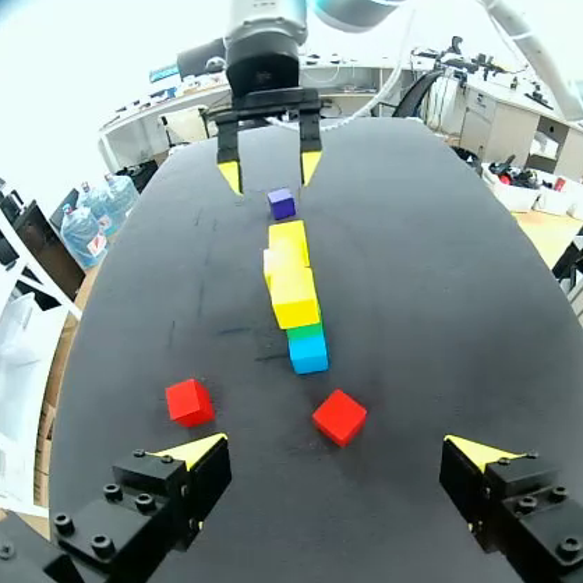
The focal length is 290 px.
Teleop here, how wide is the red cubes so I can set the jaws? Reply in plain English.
About 3.4 cm, judging by the image.
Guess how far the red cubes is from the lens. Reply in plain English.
About 21.4 cm.
